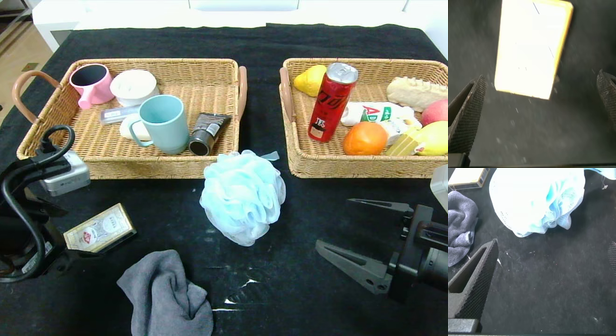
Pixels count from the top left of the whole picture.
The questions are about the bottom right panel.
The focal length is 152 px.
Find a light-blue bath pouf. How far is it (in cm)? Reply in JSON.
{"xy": [538, 196], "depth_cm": 18.6}
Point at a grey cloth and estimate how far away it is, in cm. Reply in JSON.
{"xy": [449, 226], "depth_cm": 26.9}
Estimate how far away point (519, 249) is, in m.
0.250
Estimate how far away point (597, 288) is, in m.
0.190
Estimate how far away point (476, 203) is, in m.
0.334
